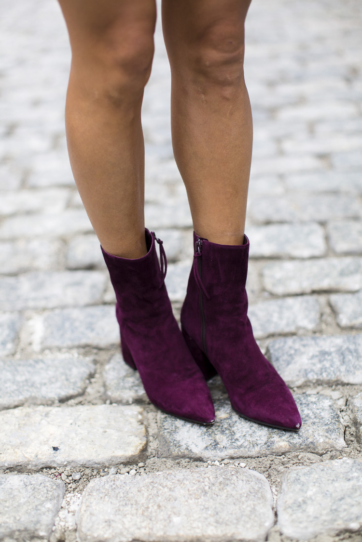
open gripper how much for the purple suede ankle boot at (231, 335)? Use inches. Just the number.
3.7
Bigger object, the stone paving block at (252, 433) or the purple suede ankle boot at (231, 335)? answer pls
purple suede ankle boot
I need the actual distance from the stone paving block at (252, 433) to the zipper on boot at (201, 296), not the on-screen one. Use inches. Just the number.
8.2
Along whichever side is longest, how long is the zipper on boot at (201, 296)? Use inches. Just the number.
6.5
